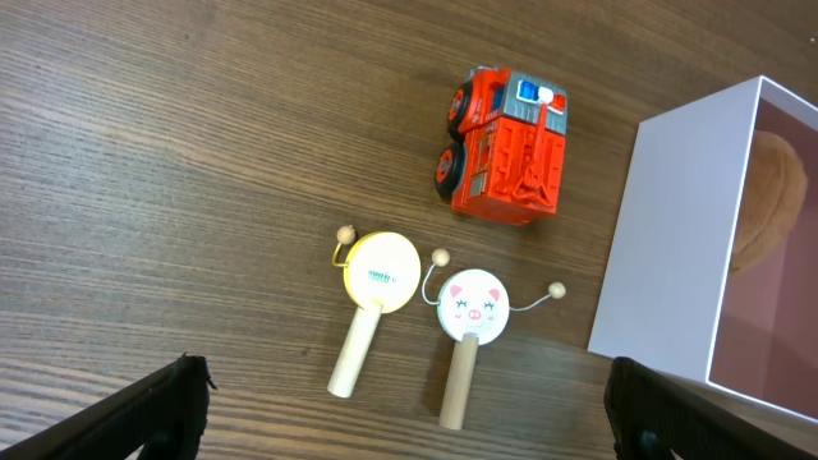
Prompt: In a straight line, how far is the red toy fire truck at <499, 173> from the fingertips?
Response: Around 15.3 centimetres to the red toy fire truck at <499, 173>.

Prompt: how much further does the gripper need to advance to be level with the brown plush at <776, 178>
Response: Approximately 21.0 centimetres.

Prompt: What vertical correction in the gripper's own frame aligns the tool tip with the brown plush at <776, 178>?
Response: The up/down offset of the brown plush at <776, 178> from the tool axis, in the tool frame, is 2.3 centimetres down.

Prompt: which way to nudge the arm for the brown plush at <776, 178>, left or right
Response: Right for the brown plush at <776, 178>.

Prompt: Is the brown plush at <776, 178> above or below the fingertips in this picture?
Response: In the picture, the brown plush at <776, 178> is above the fingertips.

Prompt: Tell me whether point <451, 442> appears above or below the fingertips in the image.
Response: In the image, point <451, 442> is below the fingertips.

